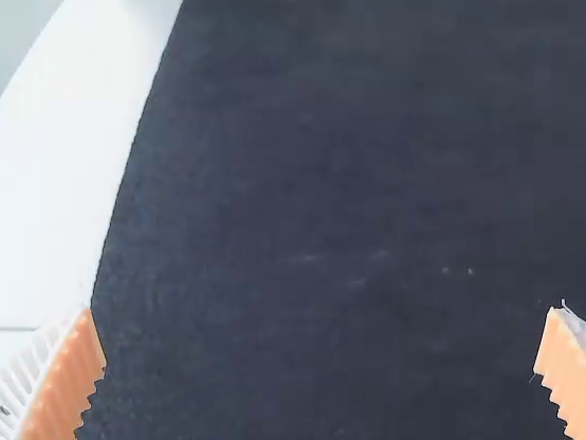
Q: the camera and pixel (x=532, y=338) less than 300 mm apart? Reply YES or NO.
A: NO
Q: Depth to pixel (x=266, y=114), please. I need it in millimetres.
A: It's about 597 mm away.
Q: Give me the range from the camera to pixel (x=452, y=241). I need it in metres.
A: About 0.461 m from the camera.
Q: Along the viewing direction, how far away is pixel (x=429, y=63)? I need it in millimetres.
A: I'd say 638 mm.
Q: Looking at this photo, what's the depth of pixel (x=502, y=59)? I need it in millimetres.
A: Roughly 636 mm.
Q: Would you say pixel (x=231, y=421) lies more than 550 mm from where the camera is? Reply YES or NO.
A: NO
